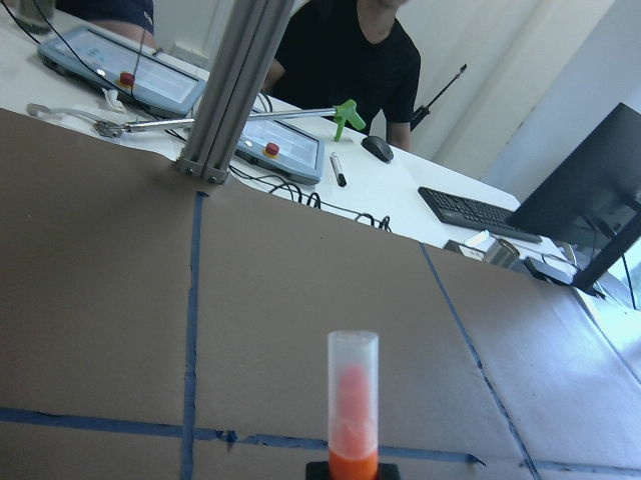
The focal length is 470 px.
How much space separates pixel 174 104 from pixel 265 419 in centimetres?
74.1

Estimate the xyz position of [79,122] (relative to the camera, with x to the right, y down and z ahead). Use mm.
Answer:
(-415, -207, 800)

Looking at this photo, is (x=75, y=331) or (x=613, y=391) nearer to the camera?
(x=75, y=331)

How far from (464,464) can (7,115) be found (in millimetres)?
670

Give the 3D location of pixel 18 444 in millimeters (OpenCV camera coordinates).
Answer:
(-207, 138, 316)

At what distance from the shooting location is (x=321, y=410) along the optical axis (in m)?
0.457

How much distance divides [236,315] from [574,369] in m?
0.573

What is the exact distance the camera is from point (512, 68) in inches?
92.34

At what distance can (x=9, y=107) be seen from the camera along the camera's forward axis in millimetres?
753

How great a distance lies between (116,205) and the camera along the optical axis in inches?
21.42

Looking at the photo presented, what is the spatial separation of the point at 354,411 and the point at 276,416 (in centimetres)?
28.7

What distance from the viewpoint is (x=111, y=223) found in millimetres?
517

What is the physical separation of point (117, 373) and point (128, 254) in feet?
0.485

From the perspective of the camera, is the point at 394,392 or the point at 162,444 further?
the point at 394,392

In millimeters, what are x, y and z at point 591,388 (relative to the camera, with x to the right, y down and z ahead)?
(425, 230, 730)

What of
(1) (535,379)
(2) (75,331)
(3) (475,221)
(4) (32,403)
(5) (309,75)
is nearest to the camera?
(4) (32,403)

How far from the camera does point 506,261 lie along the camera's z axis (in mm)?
974

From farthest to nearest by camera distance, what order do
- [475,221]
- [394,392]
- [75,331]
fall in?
[475,221]
[394,392]
[75,331]

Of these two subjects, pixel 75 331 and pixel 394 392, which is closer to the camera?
pixel 75 331

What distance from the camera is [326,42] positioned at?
1.462m

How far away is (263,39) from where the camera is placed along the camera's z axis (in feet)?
1.808

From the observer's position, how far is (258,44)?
0.554 meters

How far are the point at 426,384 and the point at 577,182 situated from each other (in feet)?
2.176
